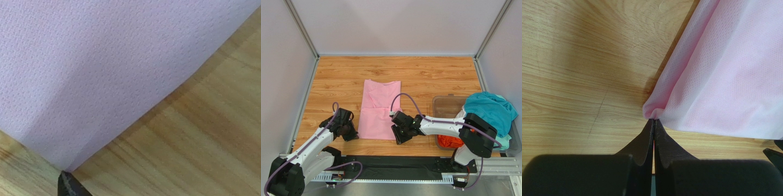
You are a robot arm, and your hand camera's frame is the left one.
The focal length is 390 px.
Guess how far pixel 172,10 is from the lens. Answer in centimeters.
11.7 cm.
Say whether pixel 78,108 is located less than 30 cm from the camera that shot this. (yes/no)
Yes.
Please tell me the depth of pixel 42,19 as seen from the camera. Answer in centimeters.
12.0 cm.
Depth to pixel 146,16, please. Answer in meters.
0.118 m.
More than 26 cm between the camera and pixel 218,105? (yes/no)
No.
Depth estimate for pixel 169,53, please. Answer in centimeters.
12.3 cm.
